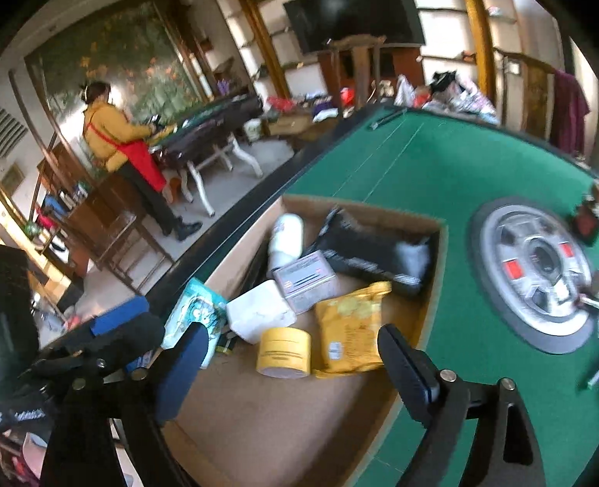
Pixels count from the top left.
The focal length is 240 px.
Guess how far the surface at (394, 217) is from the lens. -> About 226 mm
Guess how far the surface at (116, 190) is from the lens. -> About 1981 mm
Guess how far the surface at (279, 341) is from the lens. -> About 158 mm
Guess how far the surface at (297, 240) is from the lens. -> About 246 mm
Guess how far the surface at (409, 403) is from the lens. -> About 68 mm
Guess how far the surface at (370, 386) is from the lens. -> About 151 mm
